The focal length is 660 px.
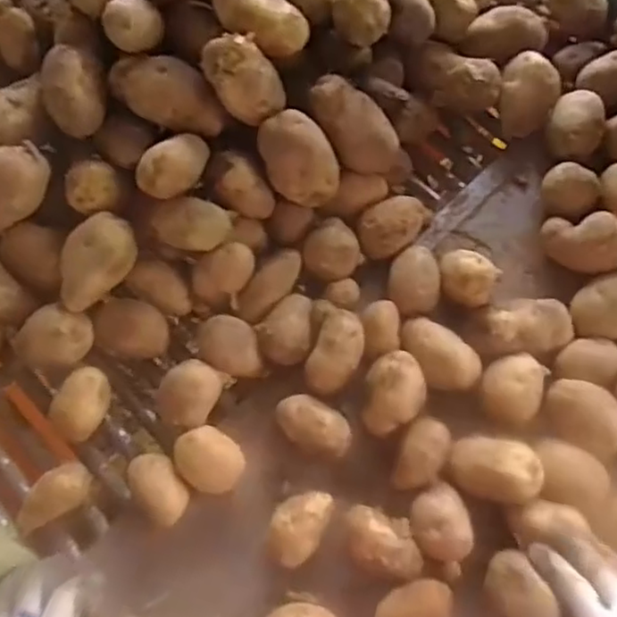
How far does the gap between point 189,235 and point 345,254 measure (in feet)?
0.50

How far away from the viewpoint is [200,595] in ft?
1.98

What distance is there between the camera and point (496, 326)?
61.7cm

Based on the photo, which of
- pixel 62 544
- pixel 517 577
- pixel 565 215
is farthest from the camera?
pixel 565 215

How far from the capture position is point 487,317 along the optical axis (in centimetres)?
61.9

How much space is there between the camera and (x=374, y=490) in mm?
630

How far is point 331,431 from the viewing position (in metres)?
0.60

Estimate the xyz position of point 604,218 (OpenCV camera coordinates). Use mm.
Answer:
(291, -89, 632)

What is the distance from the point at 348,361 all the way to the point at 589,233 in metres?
0.27

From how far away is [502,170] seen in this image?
727 mm

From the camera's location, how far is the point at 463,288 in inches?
24.62

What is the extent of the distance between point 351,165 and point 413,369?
0.22 m

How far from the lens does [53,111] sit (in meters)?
0.65

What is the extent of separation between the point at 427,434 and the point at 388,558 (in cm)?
10.8

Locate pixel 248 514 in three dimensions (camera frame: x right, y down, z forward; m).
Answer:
(-0.054, 0.189, 0.622)

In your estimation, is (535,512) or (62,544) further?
(62,544)

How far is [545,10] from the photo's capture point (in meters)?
0.76

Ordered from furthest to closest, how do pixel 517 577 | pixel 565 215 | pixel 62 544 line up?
pixel 565 215, pixel 62 544, pixel 517 577

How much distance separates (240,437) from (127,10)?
0.42 metres

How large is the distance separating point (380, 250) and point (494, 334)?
14.2 cm

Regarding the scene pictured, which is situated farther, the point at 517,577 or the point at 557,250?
the point at 557,250

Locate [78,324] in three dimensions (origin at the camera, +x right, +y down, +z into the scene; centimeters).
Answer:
(-21.3, 1.4, 62.7)

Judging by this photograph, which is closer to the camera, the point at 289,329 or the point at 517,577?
the point at 517,577
